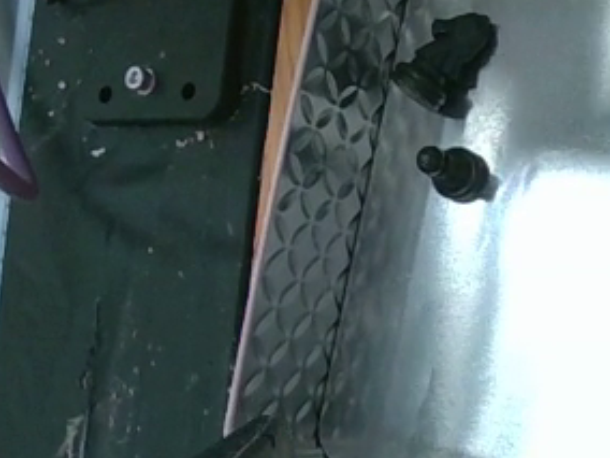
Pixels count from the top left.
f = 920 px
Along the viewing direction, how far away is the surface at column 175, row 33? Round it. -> 35 centimetres
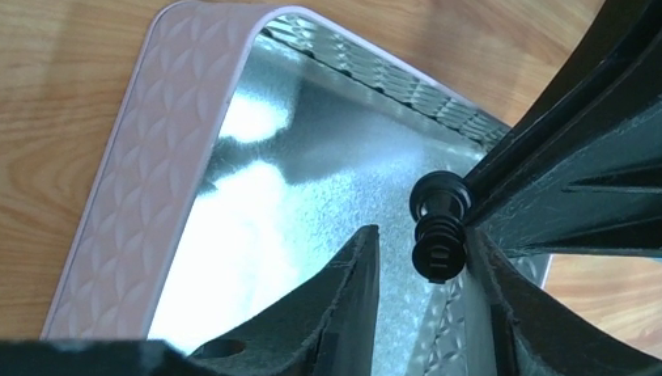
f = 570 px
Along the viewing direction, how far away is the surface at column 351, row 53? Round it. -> 16 centimetres
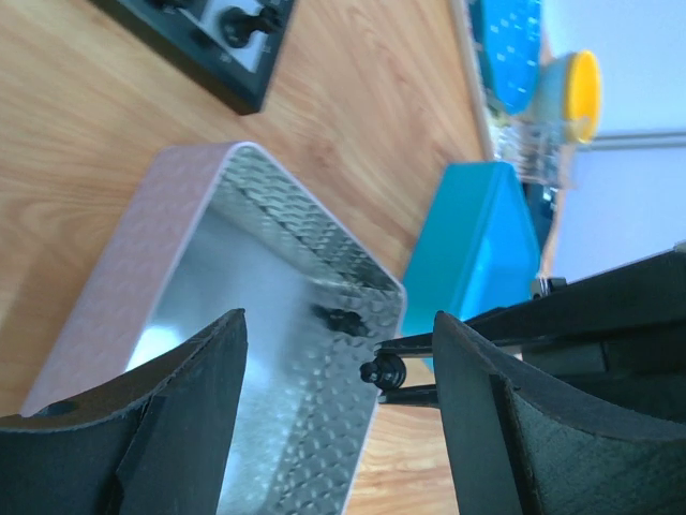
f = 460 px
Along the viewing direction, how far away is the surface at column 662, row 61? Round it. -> 71 centimetres
